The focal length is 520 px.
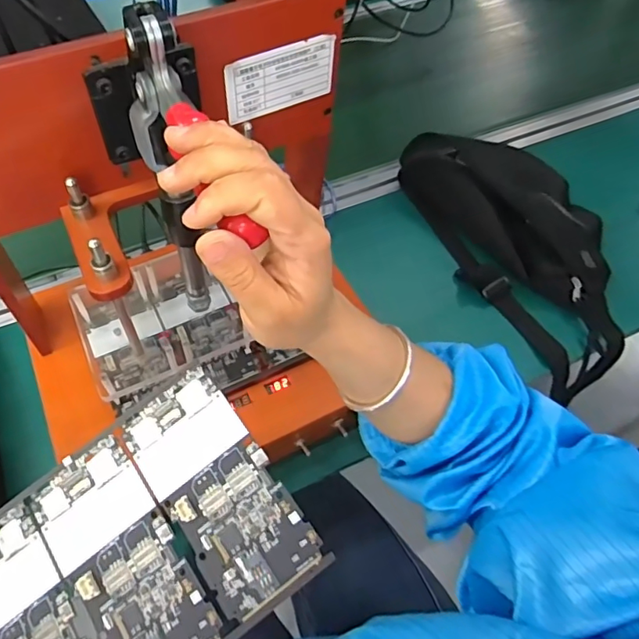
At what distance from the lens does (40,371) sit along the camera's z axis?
464 mm

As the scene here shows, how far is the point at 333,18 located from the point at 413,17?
2.343ft

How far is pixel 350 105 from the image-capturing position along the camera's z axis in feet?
2.962

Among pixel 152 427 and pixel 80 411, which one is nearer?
pixel 152 427

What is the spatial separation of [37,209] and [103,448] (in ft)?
0.562

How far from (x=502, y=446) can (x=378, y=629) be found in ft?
0.447

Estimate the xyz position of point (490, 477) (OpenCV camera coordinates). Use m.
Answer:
(0.108, 0.101, 0.362)

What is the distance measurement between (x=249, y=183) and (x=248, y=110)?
194 mm

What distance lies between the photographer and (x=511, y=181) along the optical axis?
2.174 ft

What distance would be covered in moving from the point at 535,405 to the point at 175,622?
0.847 ft

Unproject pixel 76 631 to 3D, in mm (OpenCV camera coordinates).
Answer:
(-140, 177, 294)

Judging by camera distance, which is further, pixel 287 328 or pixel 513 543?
pixel 513 543

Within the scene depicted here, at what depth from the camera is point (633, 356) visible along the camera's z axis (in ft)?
4.806

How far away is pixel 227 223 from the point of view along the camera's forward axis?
0.224m

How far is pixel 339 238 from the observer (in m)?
0.691

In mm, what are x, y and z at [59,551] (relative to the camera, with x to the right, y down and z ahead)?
(-158, 139, 306)

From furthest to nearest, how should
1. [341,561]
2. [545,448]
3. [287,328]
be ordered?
[341,561] → [545,448] → [287,328]

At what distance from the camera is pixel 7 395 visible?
519 mm

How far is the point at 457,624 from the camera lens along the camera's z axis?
0.298 m

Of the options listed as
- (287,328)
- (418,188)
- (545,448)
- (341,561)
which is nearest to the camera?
(287,328)

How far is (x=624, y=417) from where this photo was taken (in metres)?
1.500

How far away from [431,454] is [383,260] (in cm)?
36.6

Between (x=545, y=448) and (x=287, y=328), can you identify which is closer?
(x=287, y=328)
